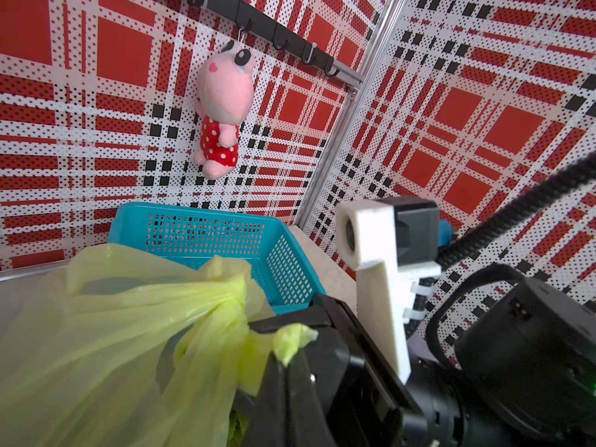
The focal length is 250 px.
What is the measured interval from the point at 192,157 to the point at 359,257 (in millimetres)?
494

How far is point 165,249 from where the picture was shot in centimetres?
52.0

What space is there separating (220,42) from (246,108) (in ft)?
0.430

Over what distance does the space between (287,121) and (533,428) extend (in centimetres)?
62.1

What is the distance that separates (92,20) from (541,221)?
80.7 cm

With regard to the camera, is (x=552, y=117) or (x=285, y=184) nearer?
(x=552, y=117)

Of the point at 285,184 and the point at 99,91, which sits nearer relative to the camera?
the point at 99,91

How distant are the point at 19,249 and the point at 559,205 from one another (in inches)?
38.25

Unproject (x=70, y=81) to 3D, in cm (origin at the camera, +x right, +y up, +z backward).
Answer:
(-31.3, 18.3, -32.6)

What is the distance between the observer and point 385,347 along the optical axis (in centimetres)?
14.2

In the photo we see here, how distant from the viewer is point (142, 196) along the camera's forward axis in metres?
0.501

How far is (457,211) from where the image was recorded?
612 millimetres

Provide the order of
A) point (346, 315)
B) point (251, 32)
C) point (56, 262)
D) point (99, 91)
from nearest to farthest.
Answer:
point (346, 315) → point (99, 91) → point (251, 32) → point (56, 262)

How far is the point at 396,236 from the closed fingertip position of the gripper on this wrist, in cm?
7.8

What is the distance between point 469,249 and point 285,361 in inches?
4.38

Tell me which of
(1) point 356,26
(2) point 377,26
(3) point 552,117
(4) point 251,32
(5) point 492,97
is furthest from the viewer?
(2) point 377,26

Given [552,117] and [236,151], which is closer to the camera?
[236,151]

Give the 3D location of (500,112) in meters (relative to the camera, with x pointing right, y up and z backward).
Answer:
(0.416, 0.214, -0.539)

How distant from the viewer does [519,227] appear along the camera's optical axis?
54.0 cm

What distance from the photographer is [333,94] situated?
0.682 meters

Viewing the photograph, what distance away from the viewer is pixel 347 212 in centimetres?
13.5

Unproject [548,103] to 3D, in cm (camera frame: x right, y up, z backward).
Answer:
(46.5, 21.0, -49.2)

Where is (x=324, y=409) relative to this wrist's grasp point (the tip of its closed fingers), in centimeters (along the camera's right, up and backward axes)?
(1.8, -3.7, -3.0)

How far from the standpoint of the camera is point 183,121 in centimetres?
46.4

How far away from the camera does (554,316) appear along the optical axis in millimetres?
136

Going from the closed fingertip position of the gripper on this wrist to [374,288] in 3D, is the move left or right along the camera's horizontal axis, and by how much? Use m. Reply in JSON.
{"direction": "right", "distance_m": 0.048}

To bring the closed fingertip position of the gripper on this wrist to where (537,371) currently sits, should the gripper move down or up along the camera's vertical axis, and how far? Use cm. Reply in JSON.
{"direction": "down", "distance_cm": 2.1}
